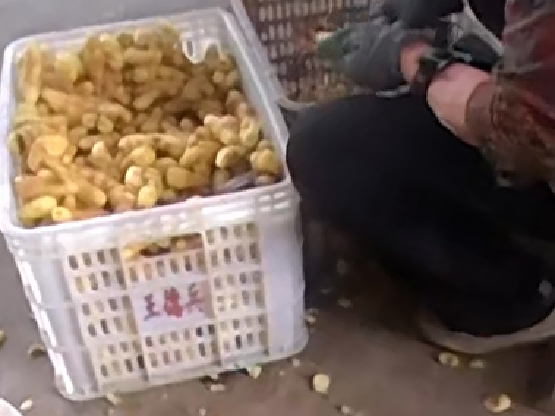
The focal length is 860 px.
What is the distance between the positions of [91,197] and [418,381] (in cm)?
47.1

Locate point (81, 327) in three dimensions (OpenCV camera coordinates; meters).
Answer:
(-0.240, 0.146, 1.051)

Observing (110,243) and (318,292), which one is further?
(318,292)

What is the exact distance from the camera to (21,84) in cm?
119.2

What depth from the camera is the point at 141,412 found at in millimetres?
1113

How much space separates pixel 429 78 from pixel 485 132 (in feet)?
0.33

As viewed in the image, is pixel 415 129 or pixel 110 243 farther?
pixel 110 243

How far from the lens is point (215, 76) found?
124.6 cm

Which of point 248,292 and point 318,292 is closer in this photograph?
point 248,292

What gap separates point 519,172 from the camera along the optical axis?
0.84 m

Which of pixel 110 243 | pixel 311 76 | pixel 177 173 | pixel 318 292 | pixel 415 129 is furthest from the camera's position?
pixel 311 76

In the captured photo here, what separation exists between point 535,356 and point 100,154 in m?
0.61

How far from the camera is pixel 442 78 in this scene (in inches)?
35.35

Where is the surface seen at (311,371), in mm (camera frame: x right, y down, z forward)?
(44, 213, 1117)

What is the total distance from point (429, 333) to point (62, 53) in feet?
2.09

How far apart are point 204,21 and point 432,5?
0.36 m

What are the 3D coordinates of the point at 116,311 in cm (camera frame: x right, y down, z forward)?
(-19.6, 12.6, 104.7)

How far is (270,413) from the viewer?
1.09 meters

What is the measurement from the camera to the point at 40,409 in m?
1.11

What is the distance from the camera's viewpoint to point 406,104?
2.877 feet

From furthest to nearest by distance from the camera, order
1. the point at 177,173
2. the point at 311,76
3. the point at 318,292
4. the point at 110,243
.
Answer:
the point at 311,76, the point at 318,292, the point at 177,173, the point at 110,243

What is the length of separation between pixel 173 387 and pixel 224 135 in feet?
1.11

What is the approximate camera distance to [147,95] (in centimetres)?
124.3
